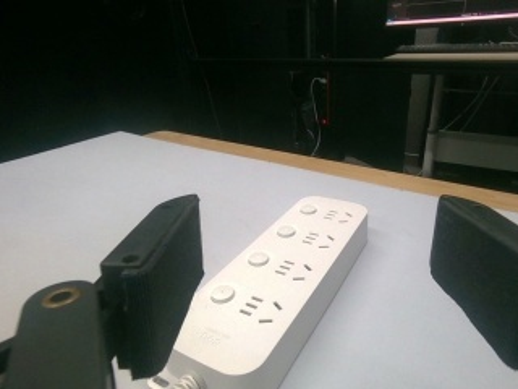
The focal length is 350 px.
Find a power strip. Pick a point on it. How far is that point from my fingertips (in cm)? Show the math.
Where the fingertips would meet: at (305, 214), depth ≈ 11.2 cm
Power strip: at (274, 282), depth ≈ 24.0 cm
Ahead = object depth - fingertip depth = 24.0 - 11.2 = 12.8 cm
Right of the fingertips ≈ -1.1 cm
Down from the fingertips ≈ 5.4 cm
Total distance = √(ahead² + right² + down²) = √(12.8² + (-1.1)² + 5.4²) = 13.9 cm
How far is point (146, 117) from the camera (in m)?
1.808
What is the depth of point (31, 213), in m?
0.415
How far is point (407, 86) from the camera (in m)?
1.912
